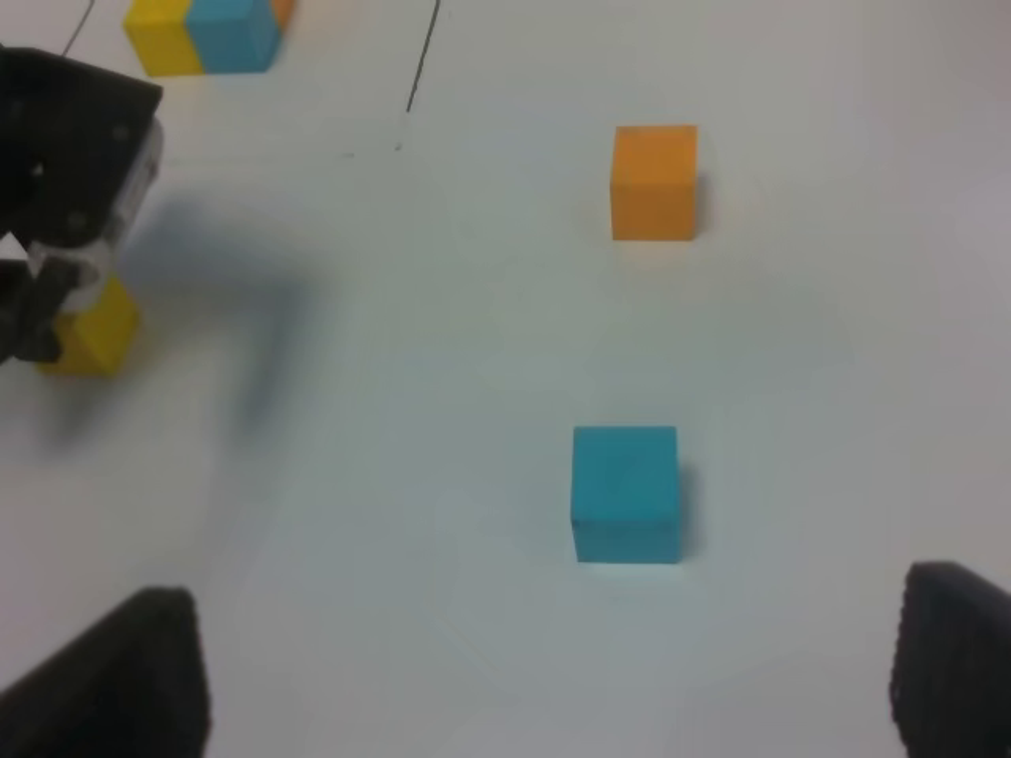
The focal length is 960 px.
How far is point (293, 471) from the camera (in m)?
0.42
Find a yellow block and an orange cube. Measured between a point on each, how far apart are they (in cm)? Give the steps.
Yellow block: at (169, 40), depth: about 58.7 cm
Orange cube: at (654, 177), depth: about 45.7 cm
Difference across the image: about 29.5 cm
Depth difference = 58.7 - 45.7 = 13.0 cm
Distance = sqrt(difference across the image^2 + depth difference^2) = sqrt(29.5^2 + 13.0^2) = 32.2 cm
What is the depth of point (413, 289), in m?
0.48
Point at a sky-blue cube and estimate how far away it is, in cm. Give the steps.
Pixel: (626, 490)
Opposite edges: (625, 427), (625, 562)
Size in the image = 562 - 427 = 135 px
Real size: about 5.4 cm
Distance = focal length * real size / size in the image = 960 * 5.4 / 135 = 38.4 cm
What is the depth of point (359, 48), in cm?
61.4
